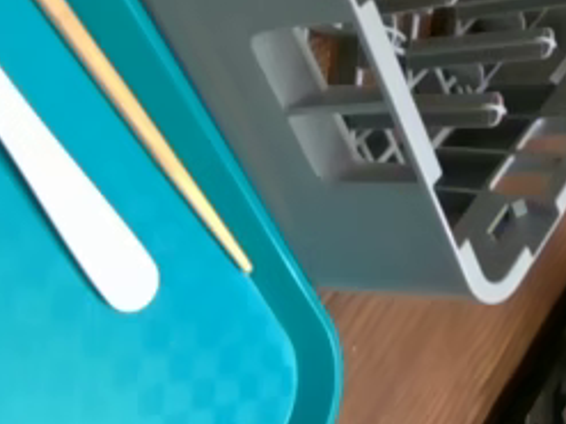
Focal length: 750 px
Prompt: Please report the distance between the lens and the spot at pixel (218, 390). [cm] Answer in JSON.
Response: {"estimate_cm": 32.1}

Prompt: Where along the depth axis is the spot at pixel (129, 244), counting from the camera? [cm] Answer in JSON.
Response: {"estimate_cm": 28.1}

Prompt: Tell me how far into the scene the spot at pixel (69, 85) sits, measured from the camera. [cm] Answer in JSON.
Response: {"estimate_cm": 26.8}

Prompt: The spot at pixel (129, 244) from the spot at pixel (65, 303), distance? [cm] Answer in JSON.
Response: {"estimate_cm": 3.0}

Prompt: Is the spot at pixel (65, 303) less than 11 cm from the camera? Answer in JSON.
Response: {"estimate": false}

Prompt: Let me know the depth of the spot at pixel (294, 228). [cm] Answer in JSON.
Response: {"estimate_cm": 31.3}

